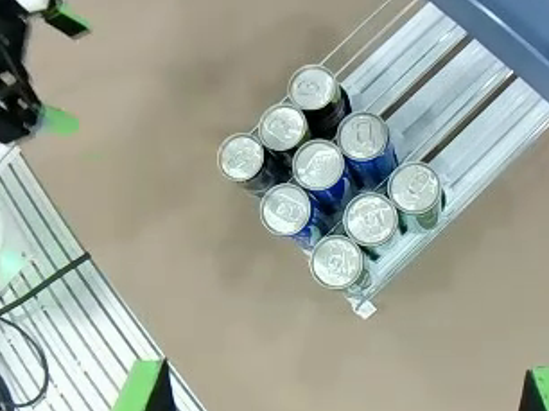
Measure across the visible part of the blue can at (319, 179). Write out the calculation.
Actual size ≈ 4.7 cm
Opposite edges: (307, 191), (343, 158)
Size in the image = √((343 − 307)² + (191 − 158)²) = 49 px
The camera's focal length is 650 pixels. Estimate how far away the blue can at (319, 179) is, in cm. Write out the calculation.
Distance = focal length × actual size ÷ size in the image = 650 × 4.7 ÷ 49 = 62.3 cm
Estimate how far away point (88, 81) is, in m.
0.867
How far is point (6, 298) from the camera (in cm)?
97.3
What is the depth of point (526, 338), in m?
0.706
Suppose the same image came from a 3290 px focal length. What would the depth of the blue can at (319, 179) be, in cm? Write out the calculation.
Distance = focal length × actual size ÷ size in the image = 3290 × 4.7 ÷ 49 = 315.6 cm
